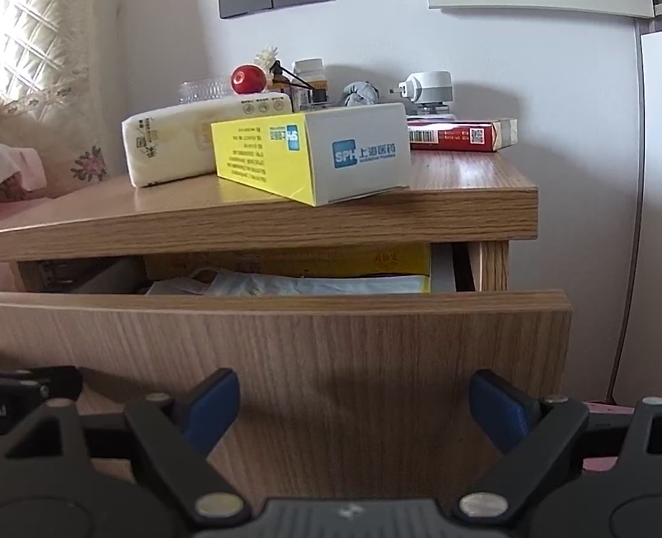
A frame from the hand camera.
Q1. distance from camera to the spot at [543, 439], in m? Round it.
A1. 0.07

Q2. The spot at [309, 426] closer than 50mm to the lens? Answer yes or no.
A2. no

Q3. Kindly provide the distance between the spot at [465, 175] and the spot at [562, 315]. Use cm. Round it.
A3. 13

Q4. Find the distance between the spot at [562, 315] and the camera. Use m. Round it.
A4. 0.12

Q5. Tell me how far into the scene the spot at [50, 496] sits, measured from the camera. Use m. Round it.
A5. 0.05

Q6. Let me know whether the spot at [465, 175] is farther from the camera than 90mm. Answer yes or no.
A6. yes

